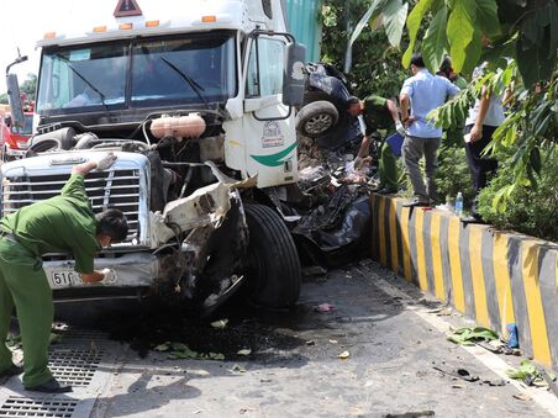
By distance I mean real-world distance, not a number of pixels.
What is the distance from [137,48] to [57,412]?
12.4ft

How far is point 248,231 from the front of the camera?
625 cm

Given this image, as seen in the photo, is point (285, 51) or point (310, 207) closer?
point (285, 51)

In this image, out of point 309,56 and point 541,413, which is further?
point 309,56

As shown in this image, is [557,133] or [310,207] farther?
[310,207]

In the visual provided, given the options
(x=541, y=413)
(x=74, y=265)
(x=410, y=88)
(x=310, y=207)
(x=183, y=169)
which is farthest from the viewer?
(x=310, y=207)

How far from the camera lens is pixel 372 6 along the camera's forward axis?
2397 millimetres

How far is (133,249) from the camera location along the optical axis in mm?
5217

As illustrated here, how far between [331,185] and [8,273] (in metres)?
5.48

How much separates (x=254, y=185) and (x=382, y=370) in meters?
2.72

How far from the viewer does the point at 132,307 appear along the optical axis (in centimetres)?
539

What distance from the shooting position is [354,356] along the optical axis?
5178 mm

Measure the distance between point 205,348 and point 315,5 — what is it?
26.1ft

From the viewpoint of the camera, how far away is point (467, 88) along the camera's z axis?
5.61 metres

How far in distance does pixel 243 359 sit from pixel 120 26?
3502mm

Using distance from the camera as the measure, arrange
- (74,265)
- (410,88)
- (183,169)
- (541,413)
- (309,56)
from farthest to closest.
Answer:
(309,56) → (410,88) → (183,169) → (74,265) → (541,413)

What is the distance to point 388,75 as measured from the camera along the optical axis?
13404 mm

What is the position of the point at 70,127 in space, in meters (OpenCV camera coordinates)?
(-1.90, -0.75, 6.58)

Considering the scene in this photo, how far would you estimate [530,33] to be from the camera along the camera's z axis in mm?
2489

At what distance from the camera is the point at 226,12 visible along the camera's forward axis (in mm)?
6710

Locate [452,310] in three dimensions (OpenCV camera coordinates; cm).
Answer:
(150, 88, 632)

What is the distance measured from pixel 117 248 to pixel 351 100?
6120mm

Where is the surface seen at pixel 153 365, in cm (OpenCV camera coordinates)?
(-87, 109, 500)
